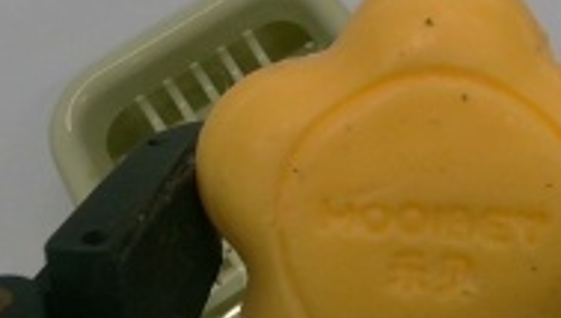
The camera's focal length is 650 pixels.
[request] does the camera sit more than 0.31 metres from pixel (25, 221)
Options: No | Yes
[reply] No
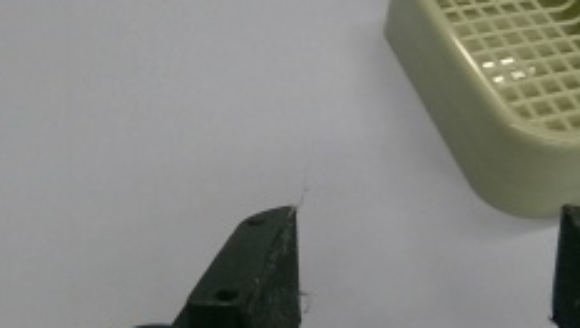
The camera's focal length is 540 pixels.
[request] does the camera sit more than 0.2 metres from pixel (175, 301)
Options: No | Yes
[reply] No
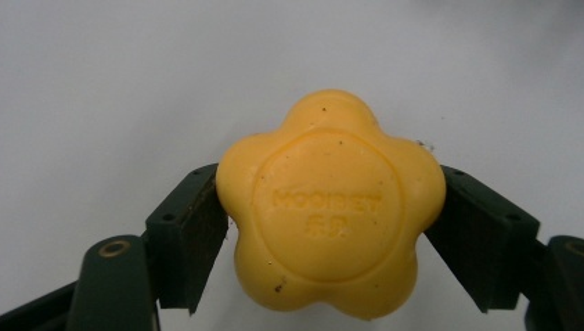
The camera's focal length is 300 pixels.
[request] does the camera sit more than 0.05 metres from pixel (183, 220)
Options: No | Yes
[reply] Yes
